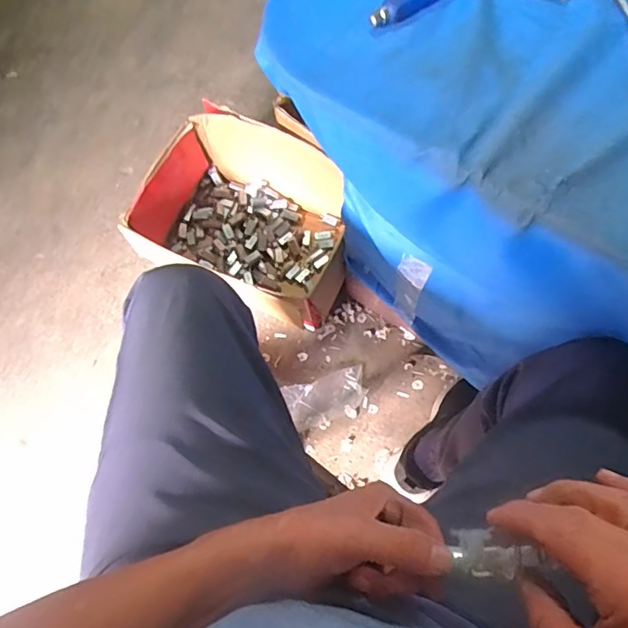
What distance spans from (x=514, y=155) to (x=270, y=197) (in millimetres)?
747

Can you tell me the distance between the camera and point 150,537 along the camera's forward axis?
1.312ft

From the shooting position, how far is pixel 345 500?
0.35 meters

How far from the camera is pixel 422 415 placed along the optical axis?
95.5 cm

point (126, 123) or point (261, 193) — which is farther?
point (126, 123)

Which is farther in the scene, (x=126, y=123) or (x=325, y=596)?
(x=126, y=123)

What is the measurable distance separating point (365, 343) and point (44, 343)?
0.65m

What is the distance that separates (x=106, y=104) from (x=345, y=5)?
0.98 meters

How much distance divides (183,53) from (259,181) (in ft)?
1.49

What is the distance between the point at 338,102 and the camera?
0.43 m

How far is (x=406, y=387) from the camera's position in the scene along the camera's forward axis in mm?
981

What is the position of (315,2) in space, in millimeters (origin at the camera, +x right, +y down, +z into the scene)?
(1, -276, 460)

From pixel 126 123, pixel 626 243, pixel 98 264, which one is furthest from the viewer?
pixel 126 123

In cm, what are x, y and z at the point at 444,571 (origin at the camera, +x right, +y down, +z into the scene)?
(7.7, 15.2, 30.7)

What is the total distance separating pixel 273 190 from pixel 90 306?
1.469ft

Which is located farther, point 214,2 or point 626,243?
point 214,2

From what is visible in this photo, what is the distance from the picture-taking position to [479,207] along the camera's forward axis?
40.9cm

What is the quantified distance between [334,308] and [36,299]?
2.011 ft

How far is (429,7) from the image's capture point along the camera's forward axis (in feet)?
1.47

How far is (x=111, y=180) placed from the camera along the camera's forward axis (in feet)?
3.92

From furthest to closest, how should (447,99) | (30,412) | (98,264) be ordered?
(98,264)
(30,412)
(447,99)

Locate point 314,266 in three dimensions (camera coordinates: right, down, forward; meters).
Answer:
(0.001, -0.097, 1.055)

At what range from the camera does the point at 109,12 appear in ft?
4.36
